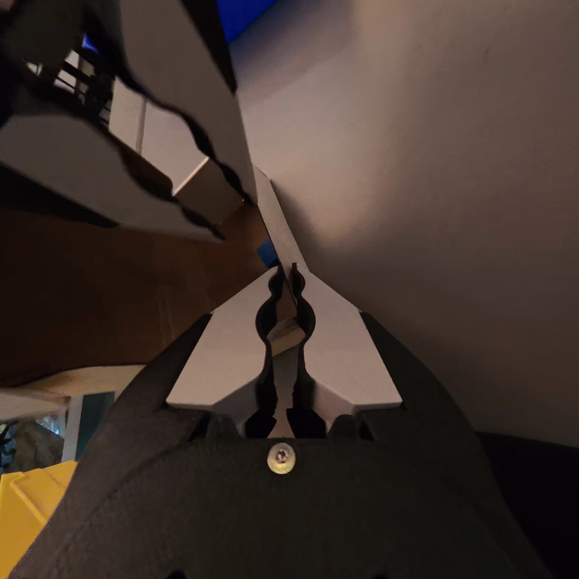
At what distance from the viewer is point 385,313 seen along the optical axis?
0.153 m

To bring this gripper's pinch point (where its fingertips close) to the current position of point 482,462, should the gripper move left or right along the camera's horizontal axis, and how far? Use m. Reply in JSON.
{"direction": "right", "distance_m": 0.042}

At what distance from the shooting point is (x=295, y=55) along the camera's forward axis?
0.763 feet

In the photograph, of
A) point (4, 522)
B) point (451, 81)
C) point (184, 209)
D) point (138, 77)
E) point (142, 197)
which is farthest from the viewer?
point (4, 522)

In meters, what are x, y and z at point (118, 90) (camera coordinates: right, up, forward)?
(-0.376, 0.438, 0.533)

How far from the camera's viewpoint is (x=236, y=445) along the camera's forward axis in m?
0.052

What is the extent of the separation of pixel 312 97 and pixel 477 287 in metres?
0.203

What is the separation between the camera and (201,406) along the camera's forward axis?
0.064 meters

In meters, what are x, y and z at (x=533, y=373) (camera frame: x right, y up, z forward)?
(0.113, -0.039, 0.112)

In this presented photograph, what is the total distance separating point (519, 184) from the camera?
125 mm

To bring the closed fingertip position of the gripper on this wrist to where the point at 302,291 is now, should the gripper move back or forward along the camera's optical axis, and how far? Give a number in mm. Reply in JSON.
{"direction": "back", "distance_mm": 43}

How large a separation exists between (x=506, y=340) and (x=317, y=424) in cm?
12.0

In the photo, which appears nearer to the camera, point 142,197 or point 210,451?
point 210,451

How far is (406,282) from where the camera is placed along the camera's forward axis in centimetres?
14.9

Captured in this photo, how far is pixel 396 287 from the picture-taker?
15.2cm

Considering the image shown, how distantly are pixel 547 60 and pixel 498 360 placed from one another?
0.156m

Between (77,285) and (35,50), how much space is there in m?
0.120

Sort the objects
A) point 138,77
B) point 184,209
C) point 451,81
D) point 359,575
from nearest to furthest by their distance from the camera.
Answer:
point 359,575
point 138,77
point 184,209
point 451,81

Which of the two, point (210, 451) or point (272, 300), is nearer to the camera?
point (210, 451)

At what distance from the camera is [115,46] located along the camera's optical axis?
0.070 meters

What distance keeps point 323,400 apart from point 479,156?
6.26 inches

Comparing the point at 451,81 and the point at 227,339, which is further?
the point at 451,81

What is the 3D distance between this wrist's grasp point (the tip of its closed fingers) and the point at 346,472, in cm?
11.7

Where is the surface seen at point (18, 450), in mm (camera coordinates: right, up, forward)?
(-3697, -2198, 3318)

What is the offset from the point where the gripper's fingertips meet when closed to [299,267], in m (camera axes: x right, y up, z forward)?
(0.006, -0.003, -0.024)

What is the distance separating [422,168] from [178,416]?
0.180 meters

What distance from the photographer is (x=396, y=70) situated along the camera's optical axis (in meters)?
0.172
